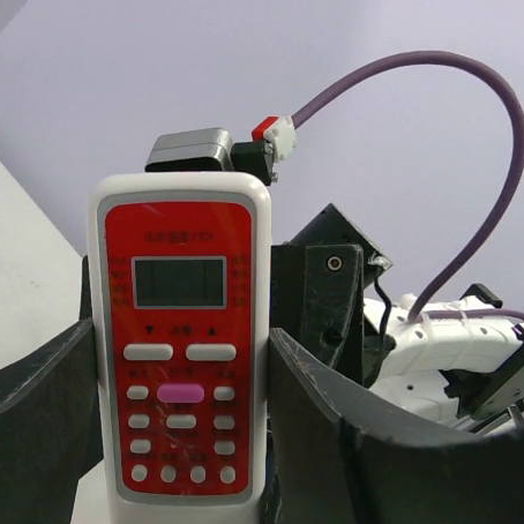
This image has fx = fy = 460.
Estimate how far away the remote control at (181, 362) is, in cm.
14.1
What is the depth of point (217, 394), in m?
0.136
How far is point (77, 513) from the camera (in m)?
0.421
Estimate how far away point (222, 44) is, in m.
0.732
